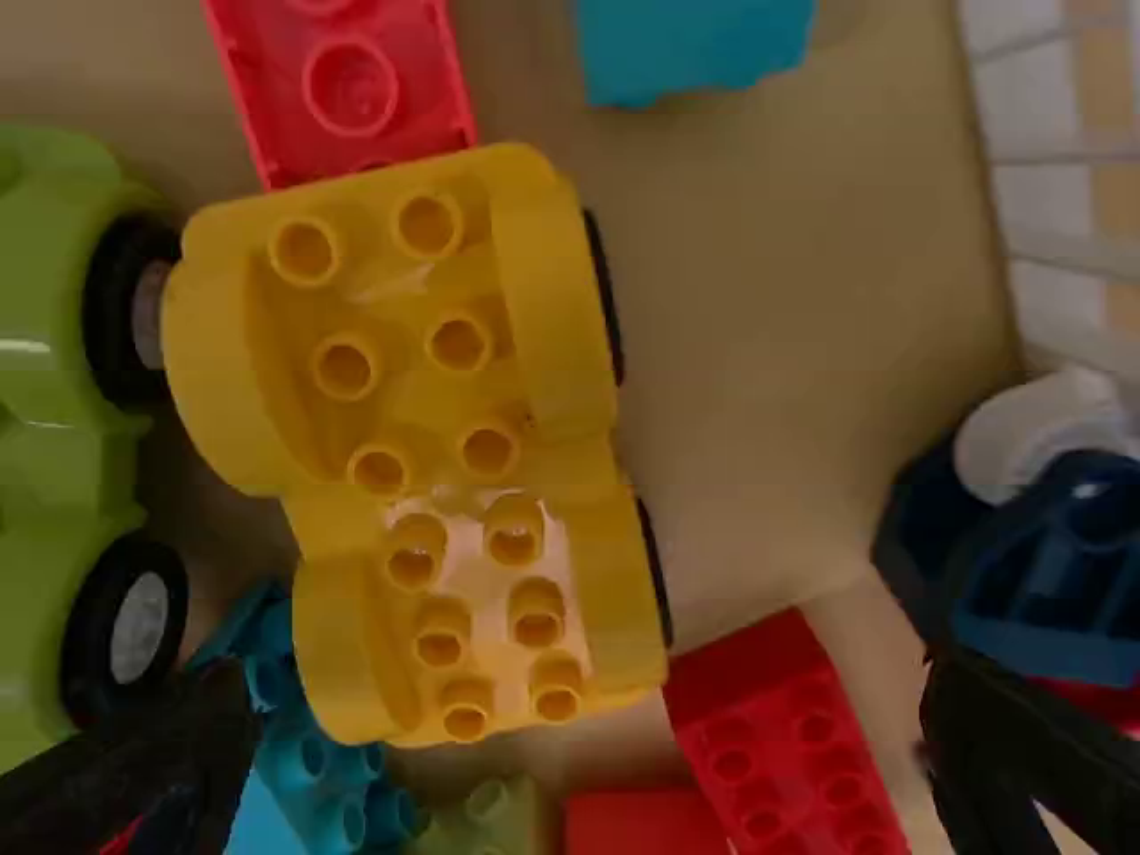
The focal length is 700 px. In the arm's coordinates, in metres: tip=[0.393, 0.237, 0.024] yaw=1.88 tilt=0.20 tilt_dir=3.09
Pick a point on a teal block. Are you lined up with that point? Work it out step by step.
Teal block: pixel (695, 40)
Spot straight below the gripper: (583, 639)
Gap right in the picture ≈ 0.017 m
Gap up in the picture ≈ 0.087 m
Picture right, in the arm's axes = (cos(yaw), sin(yaw)) = (cos(1.88), sin(1.88)) = (-0.304, 0.953)
Picture up, in the arm's axes = (-sin(yaw), cos(yaw)) = (-0.953, -0.304)
Move = gap right × picture right + gap up × picture up = 0.017 × (-0.304, 0.953) + 0.087 × (-0.953, -0.304) = (-0.088, -0.010) m
Target = tip + move = (0.393, 0.237) + (-0.088, -0.010) = (0.305, 0.227) m
Distance to move = √((-0.088)² + (-0.010)²) = 0.089 m
Lined up (within 0.02 m)? 0.089 ≥ 0.02, so no
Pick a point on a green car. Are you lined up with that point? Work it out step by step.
Green car: pixel (45, 464)
Spot straight below the gripper: (583, 639)
Gap right in the picture ≈ -0.076 m
Gap up in the picture ≈ 0.029 m
Picture right, in the arm's axes = (cos(yaw), sin(yaw)) = (cos(1.88), sin(1.88)) = (-0.304, 0.953)
Picture up, in the arm's axes = (-sin(yaw), cos(yaw)) = (-0.953, -0.304)
Move = gap right × picture right + gap up × picture up = -0.076 × (-0.304, 0.953) + 0.029 × (-0.953, -0.304) = (-0.005, -0.081) m
Target = tip + move = (0.393, 0.237) + (-0.005, -0.081) = (0.388, 0.156) m
Distance to move = √((-0.005)² + (-0.081)²) = 0.081 m
Lined up (within 0.02 m)? 0.081 ≥ 0.02, so no
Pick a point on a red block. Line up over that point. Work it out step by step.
Red block: pixel (339, 81)
Spot straight below the gripper: (583, 639)
Gap right in the picture ≈ -0.033 m
Gap up in the picture ≈ 0.082 m
Picture right, in the arm's axes = (cos(yaw), sin(yaw)) = (cos(1.88), sin(1.88)) = (-0.304, 0.953)
Picture up, in the arm's axes = (-sin(yaw), cos(yaw)) = (-0.953, -0.304)
Move = gap right × picture right + gap up × picture up = -0.033 × (-0.304, 0.953) + 0.082 × (-0.953, -0.304) = (-0.068, -0.056) m
Target = tip + move = (0.393, 0.237) + (-0.068, -0.056) = (0.325, 0.181) m
Distance to move = √((-0.068)² + (-0.056)²) = 0.088 m
Lined up to begin with (within 0.02 m)? 0.088 ≥ 0.02, so no
